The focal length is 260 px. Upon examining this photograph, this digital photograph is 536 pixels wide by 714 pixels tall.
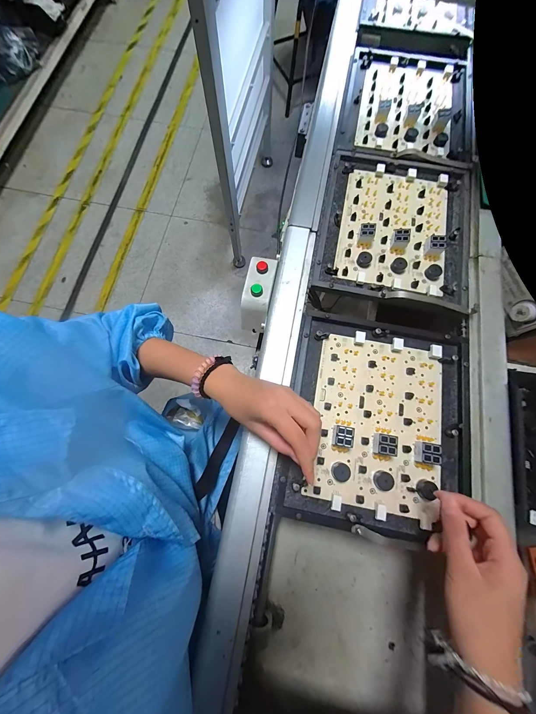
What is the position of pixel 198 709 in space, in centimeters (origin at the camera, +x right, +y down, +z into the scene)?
(-6.9, 34.9, 26.4)

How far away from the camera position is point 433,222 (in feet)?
1.405

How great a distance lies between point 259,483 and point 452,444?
255 millimetres

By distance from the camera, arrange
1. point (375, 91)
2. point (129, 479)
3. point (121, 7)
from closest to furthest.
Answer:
1. point (129, 479)
2. point (375, 91)
3. point (121, 7)

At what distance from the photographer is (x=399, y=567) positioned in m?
0.391

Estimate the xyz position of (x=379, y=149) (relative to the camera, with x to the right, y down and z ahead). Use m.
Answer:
(0.200, -0.373, 0.463)

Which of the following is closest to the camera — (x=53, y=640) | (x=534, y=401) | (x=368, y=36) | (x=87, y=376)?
(x=53, y=640)

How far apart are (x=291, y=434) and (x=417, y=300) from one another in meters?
0.279

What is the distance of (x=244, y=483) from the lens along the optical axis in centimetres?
32.2

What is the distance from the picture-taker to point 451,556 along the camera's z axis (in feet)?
0.779

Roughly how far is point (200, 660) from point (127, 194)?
5.514ft

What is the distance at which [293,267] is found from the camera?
398 mm

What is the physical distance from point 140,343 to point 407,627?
1.824 ft

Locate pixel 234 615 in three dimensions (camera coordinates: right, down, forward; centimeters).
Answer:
(-3.7, 28.2, 29.0)

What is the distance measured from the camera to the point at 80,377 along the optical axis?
28.4cm

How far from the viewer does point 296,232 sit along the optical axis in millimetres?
413

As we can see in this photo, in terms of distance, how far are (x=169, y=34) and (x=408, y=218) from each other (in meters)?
2.473

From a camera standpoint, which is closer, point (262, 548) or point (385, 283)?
point (262, 548)

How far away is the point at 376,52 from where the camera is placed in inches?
20.51

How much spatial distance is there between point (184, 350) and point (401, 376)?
313 millimetres

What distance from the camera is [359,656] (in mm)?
371

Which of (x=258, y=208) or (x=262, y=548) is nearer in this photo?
(x=262, y=548)

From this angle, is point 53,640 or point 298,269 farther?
point 298,269
